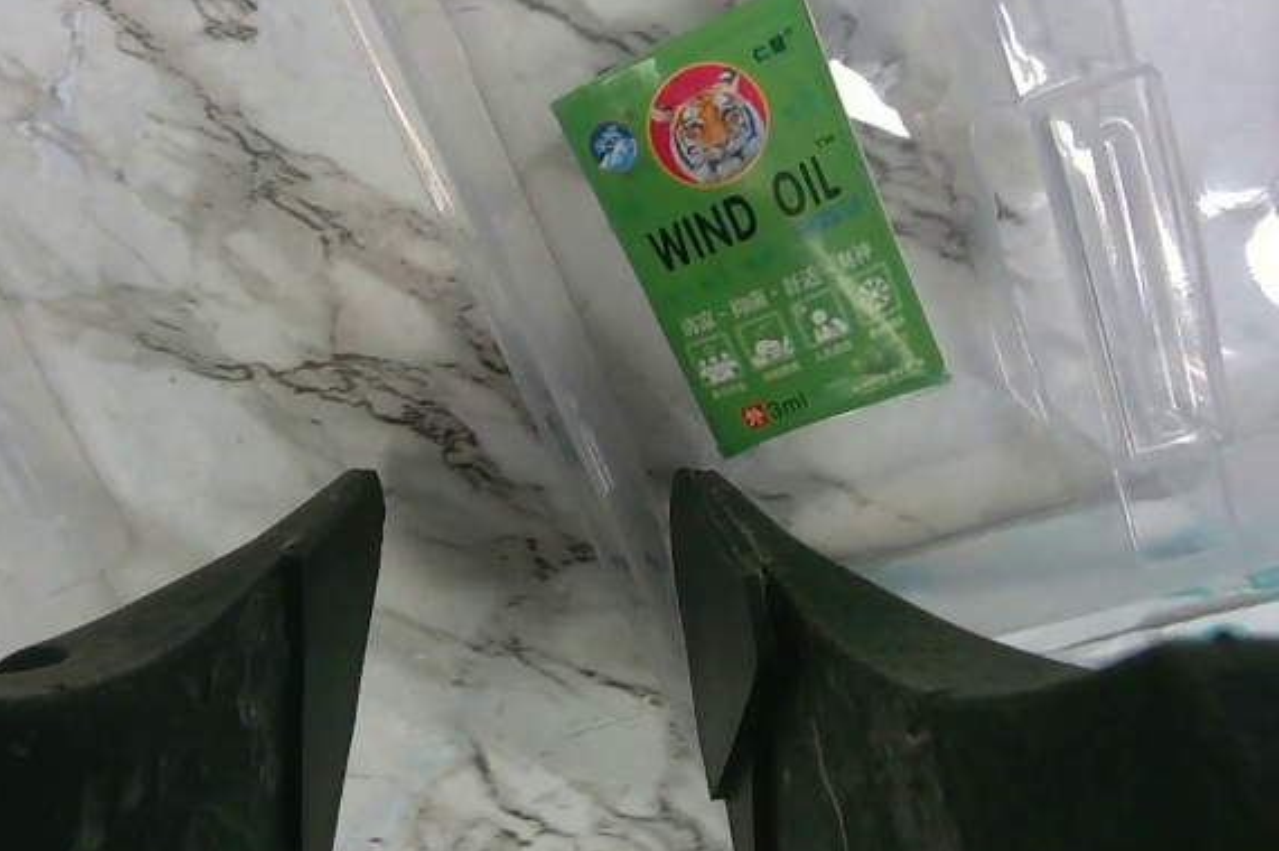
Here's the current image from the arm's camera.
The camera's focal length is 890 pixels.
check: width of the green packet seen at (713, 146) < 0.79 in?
no
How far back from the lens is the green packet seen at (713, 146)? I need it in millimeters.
118 mm
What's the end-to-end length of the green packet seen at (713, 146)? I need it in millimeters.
58 mm
